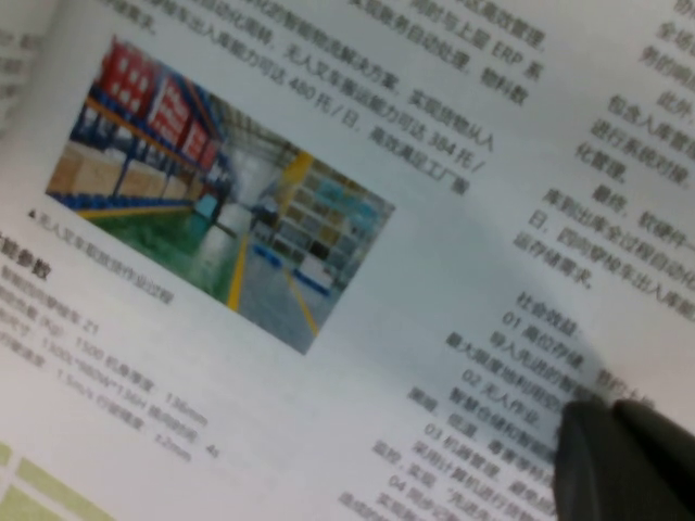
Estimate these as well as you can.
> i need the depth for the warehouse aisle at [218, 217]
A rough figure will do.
13 centimeters
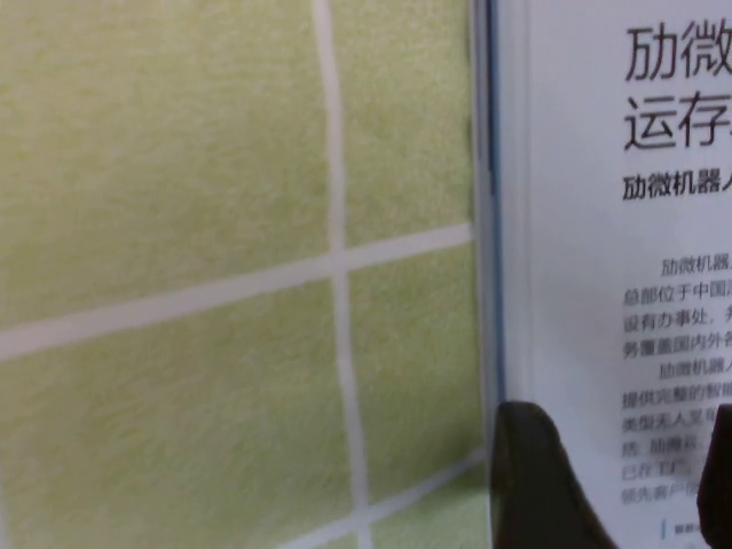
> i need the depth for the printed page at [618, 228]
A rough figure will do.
11 centimeters
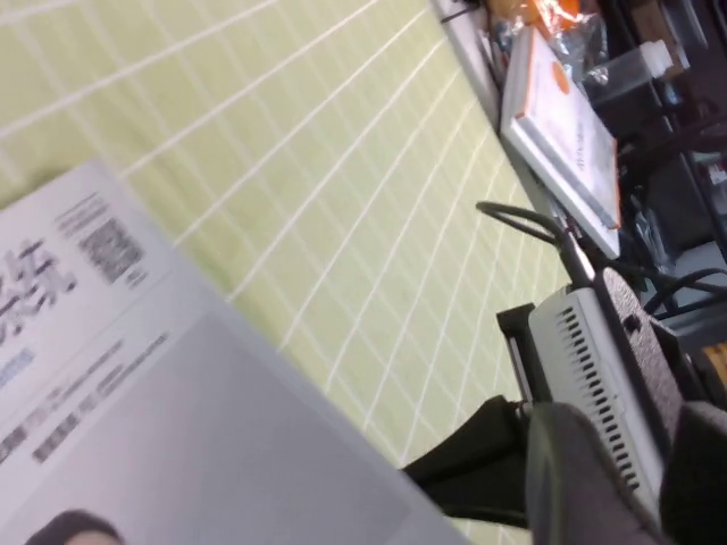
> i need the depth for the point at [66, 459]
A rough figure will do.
26 centimeters
